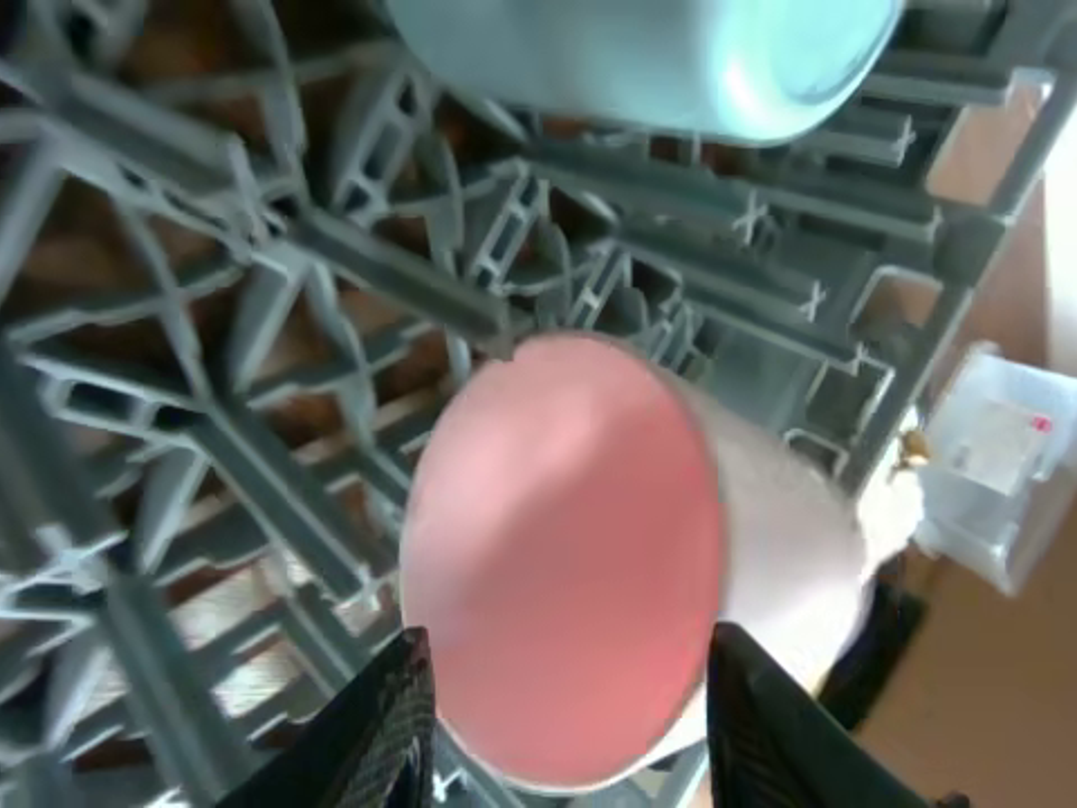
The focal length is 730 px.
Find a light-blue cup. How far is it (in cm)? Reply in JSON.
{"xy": [640, 54], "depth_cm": 11.7}
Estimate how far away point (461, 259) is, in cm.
21.9
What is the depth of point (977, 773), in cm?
99.8
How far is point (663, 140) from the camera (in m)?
0.269
